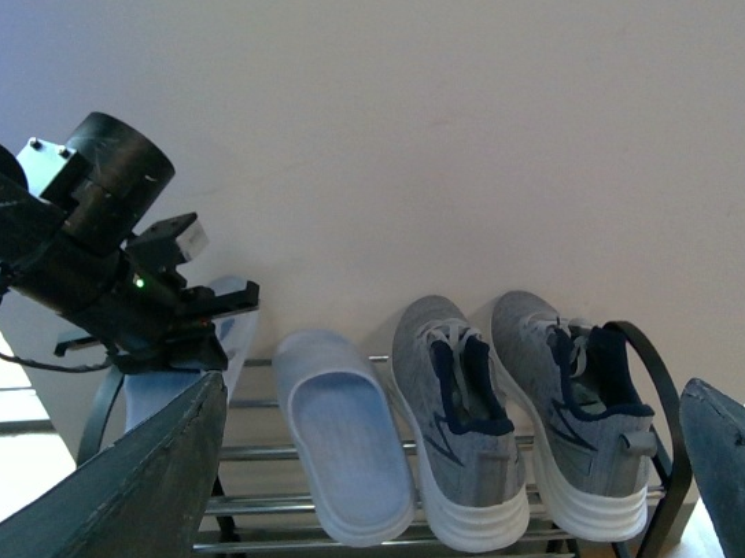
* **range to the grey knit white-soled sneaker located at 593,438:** 15.3 inches
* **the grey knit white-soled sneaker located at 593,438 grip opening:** 3.5 inches
